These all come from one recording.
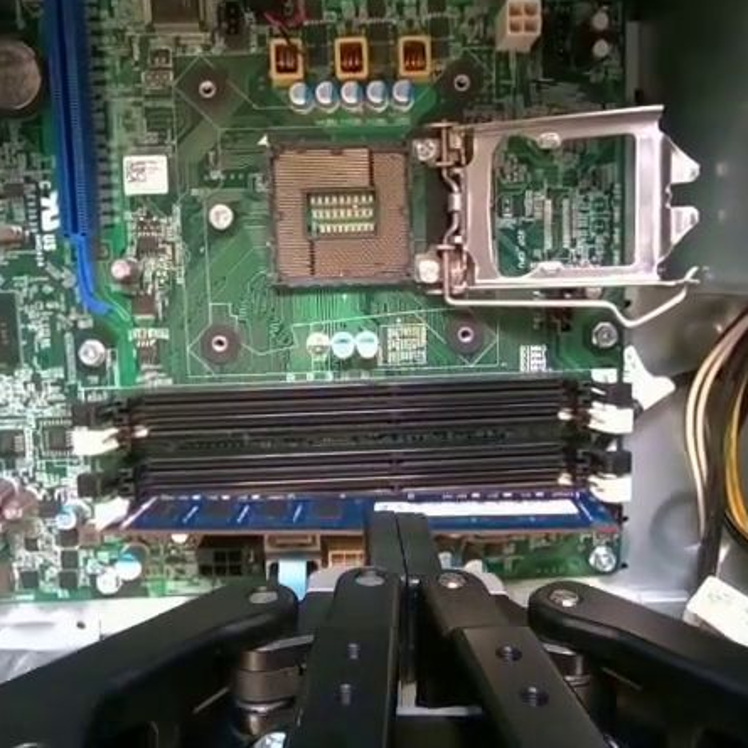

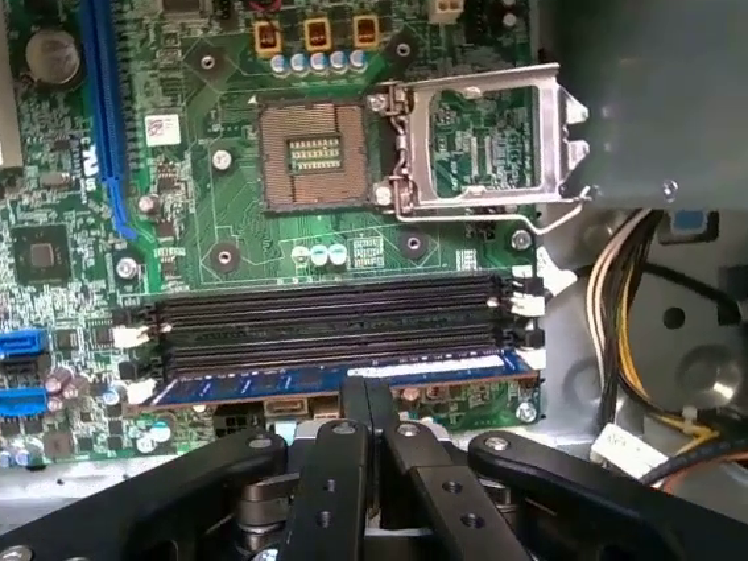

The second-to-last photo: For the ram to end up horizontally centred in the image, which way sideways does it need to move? right
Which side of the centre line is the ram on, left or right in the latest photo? left
